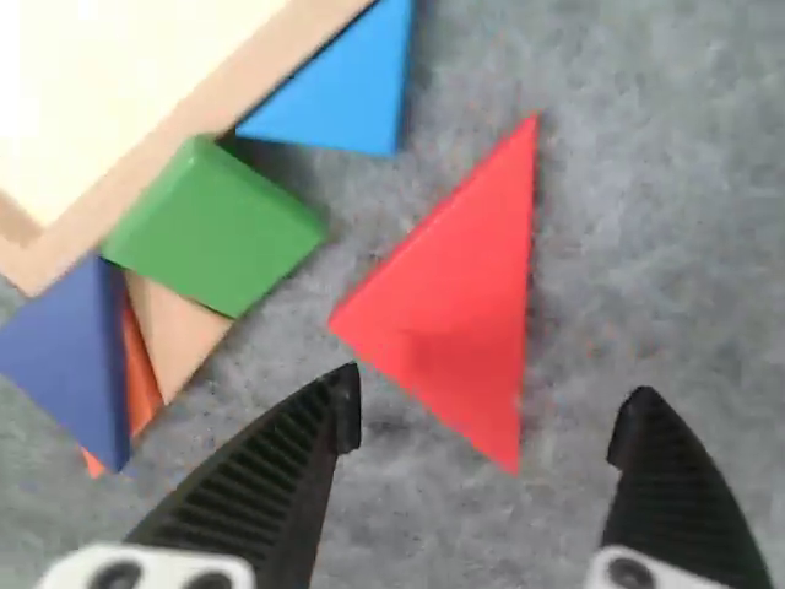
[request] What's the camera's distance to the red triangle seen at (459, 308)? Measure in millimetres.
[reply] 139
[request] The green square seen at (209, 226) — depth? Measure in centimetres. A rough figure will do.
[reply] 12
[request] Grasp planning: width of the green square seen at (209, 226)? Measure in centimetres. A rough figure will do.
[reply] 4
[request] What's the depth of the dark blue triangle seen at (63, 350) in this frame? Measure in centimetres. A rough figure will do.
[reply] 14
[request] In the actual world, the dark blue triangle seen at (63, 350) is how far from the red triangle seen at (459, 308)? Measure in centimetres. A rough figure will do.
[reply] 10
